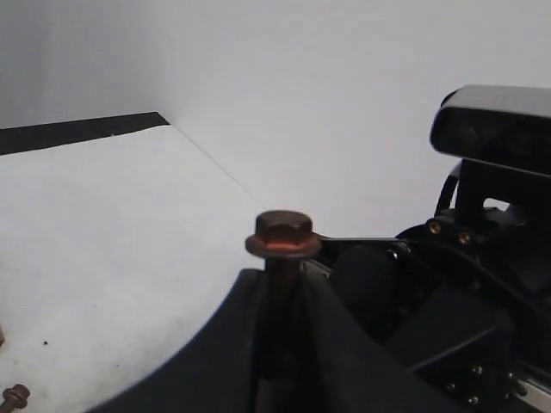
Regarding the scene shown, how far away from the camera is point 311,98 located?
0.69 metres

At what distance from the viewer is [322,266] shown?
7.80 inches

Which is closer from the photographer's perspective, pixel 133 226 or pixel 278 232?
pixel 278 232

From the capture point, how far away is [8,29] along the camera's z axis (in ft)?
2.93

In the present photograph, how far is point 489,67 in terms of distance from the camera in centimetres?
57.5

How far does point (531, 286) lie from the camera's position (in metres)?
0.15

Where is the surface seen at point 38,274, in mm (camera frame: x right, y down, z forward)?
(-234, 86, 422)

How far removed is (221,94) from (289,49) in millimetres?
151

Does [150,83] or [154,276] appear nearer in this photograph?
[154,276]

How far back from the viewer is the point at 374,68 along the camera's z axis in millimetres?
633

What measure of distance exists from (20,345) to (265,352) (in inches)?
13.52

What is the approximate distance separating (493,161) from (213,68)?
2.126 ft

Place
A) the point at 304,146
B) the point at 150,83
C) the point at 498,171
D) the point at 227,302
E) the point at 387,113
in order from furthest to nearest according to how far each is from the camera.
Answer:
1. the point at 150,83
2. the point at 304,146
3. the point at 387,113
4. the point at 498,171
5. the point at 227,302

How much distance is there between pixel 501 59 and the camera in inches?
22.33

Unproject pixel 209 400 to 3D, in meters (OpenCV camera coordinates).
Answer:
(-0.009, 0.030, 0.060)

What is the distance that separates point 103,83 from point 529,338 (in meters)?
0.87

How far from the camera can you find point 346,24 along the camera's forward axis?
0.63 metres

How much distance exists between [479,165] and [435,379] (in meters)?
0.09

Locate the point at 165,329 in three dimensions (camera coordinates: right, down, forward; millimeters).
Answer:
(-119, 154, 461)

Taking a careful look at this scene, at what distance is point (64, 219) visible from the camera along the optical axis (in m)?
0.49

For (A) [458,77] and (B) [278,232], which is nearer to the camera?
(B) [278,232]

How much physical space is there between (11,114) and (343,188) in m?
0.78

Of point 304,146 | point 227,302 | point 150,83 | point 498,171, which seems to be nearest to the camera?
point 227,302
